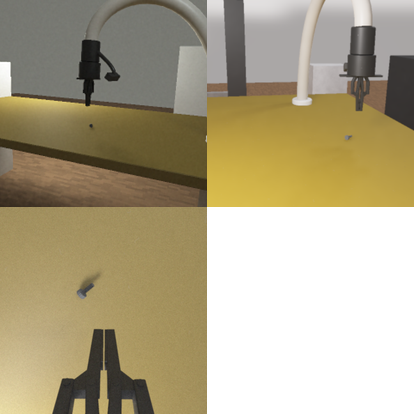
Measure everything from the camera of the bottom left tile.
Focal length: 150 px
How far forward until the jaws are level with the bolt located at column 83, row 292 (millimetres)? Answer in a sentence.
Only counting the approach direction, the bolt located at column 83, row 292 is forward of the fingertip plane by 82 millimetres.
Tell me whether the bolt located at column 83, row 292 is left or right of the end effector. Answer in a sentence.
To bring the tool in line with the bolt located at column 83, row 292, nudge it left.
